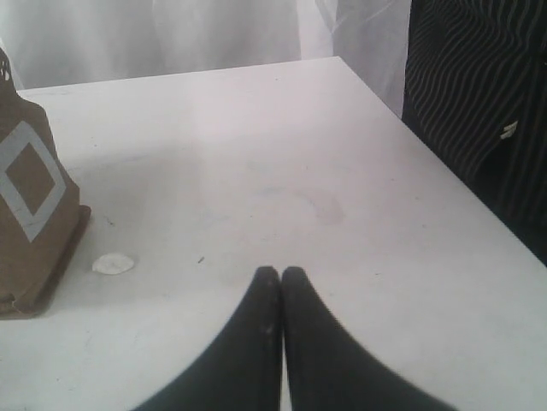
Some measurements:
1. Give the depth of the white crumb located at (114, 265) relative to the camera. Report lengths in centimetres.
35 cm.
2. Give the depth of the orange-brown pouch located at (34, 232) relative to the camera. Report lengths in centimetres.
31 cm.
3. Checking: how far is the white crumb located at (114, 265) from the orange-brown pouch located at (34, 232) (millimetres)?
66 mm.
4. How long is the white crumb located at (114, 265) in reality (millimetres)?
35 mm.
